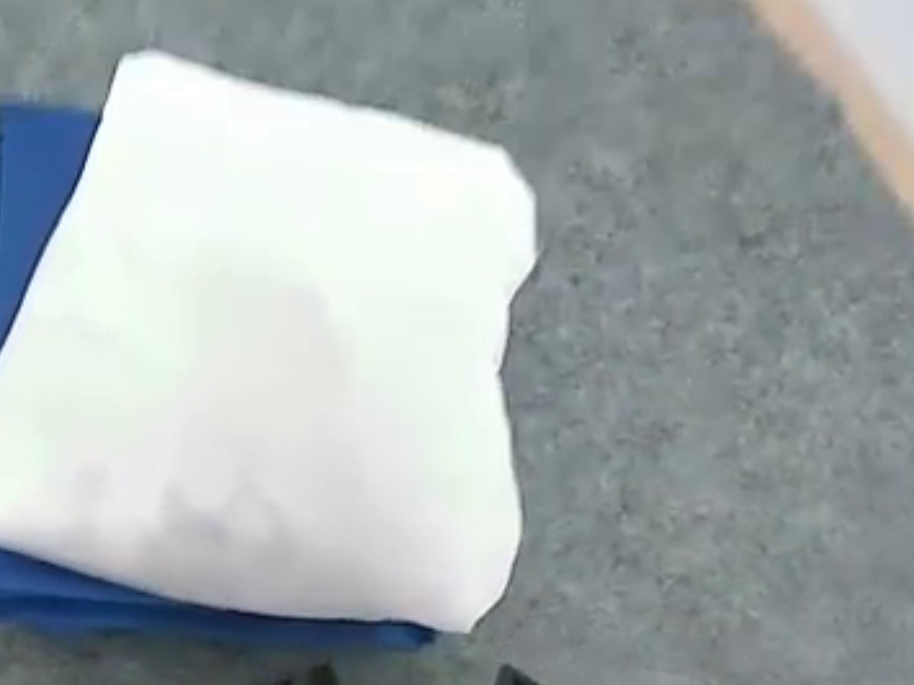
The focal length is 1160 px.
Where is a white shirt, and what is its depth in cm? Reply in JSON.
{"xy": [266, 384], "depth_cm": 27.9}
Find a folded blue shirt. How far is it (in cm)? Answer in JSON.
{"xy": [19, 230], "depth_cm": 29.2}
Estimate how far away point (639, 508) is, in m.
0.34
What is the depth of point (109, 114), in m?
0.30
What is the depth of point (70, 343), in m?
0.28
